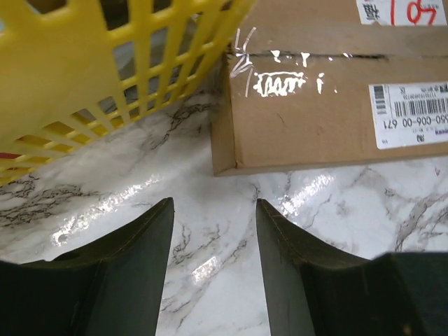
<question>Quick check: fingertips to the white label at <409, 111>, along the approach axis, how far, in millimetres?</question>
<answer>78mm</answer>
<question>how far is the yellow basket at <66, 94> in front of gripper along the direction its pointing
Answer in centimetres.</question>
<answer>1.9cm</answer>
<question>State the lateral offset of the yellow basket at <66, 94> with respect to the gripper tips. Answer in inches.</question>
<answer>2.5in to the left</answer>
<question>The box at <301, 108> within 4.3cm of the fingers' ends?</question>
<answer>no</answer>
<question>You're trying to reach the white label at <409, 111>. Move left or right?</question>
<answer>right</answer>
